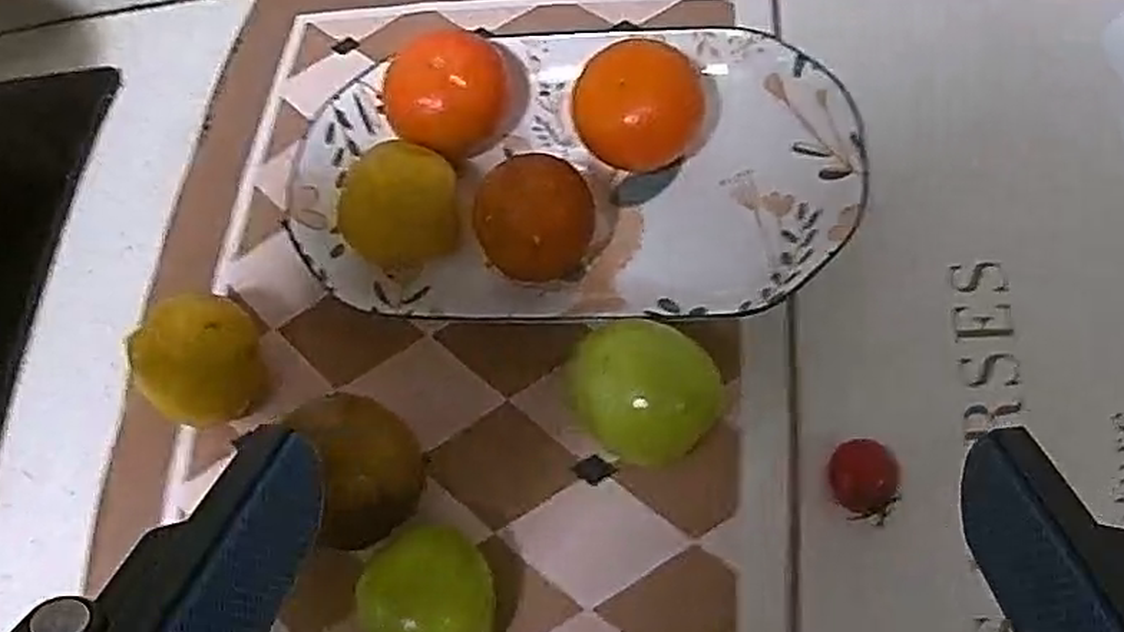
**After a quarter turn clockwise of the image, which of the darker orange at 534,214 or the yellow lemon lies closer to the right edge? Format: JSON**
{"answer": "the darker orange"}

**To reach the yellow lemon starting at the brown fruit at 366,469, which would be the wrong way to move in the image, right or left? Format: JSON**
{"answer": "right"}

**In a pixel editor, which arrow, left or right, would you hold to drag a marker placed on the yellow lemon over to the yellow fruit at 397,204? Format: JSON**
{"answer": "right"}

**After a 90-degree counterclockwise rotation of the image, is the big green fruit at 648,390 positioned below or above the yellow fruit at 397,204? Format: JSON**
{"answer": "above"}

**Cropping away the lower part of the picture bit by bit, which of the yellow lemon or the darker orange at 534,214 is the last to remain? Format: JSON**
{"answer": "the darker orange"}

**Turned a quarter turn clockwise, would the big green fruit at 648,390 sit above the small green fruit at 426,601 in the picture? Format: JSON**
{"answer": "no"}

